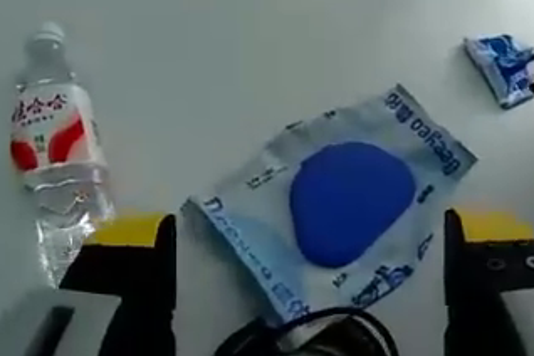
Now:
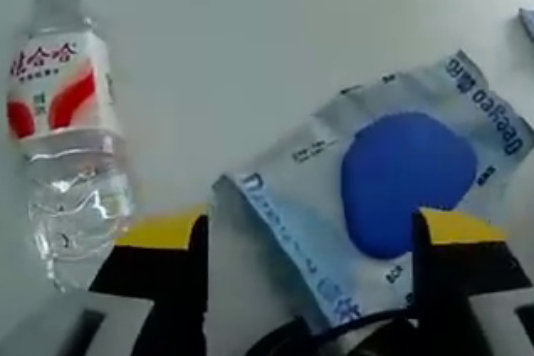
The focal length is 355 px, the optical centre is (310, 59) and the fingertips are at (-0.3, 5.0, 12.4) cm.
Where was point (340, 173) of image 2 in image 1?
[289, 196]
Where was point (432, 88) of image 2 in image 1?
[371, 120]
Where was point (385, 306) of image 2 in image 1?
[333, 306]
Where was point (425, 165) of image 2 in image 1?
[366, 186]
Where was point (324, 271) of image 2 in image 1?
[278, 277]
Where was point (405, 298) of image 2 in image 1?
[351, 299]
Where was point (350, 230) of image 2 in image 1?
[299, 243]
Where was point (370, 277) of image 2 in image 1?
[318, 282]
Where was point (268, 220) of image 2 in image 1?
[227, 235]
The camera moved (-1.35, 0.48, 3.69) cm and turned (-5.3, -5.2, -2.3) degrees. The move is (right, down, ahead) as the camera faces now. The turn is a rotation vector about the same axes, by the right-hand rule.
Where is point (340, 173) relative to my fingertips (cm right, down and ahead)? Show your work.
Same point in image 1: (289, 196)
Lens distortion: too large to triangulate
Depth ≈ 18.4 cm
Right of the camera ≈ 1.6 cm
Down from the camera ≈ 6.1 cm
Offset = (right, down, depth) - fingertips = (1.6, 6.1, 18.4) - (-0.3, 5.0, 12.4) = (1.9, 1.1, 6.0) cm
Is that point where the fingertips would close? no
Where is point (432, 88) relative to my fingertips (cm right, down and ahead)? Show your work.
Same point in image 1: (371, 120)
Lens distortion: too large to triangulate
Depth ≈ 24.2 cm
Right of the camera ≈ 8.7 cm
Down from the camera ≈ 2.0 cm
Offset = (right, down, depth) - fingertips = (8.7, 2.0, 24.2) - (-0.3, 5.0, 12.4) = (9.0, -3.0, 11.8) cm
Is that point where the fingertips would close? no
